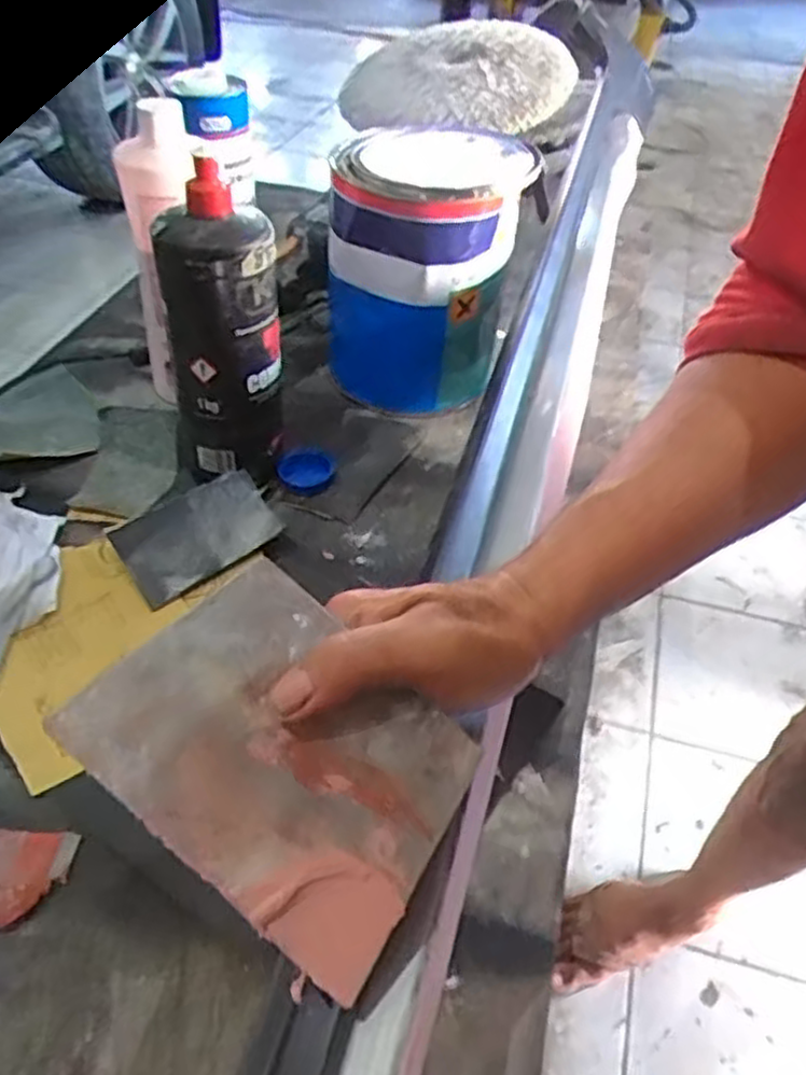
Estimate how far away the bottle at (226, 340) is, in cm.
59.7
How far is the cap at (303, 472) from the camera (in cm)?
65.6
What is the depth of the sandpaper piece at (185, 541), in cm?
58.5
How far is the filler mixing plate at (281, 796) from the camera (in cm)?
28.9
